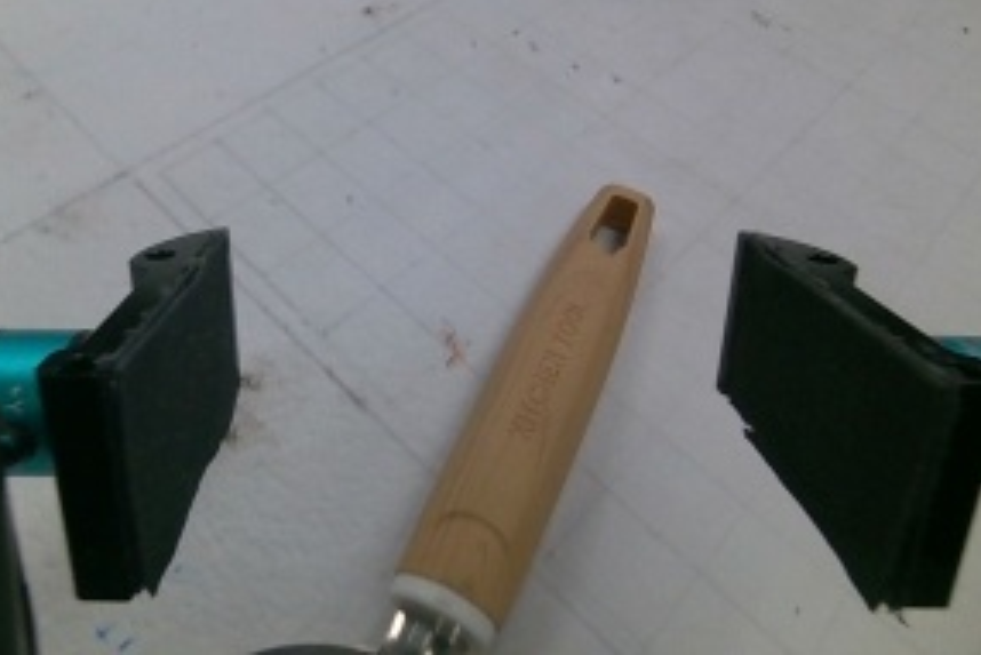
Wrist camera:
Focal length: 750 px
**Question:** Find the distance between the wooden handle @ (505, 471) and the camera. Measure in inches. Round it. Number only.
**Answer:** 6

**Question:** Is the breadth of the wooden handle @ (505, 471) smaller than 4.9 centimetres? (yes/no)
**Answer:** Yes

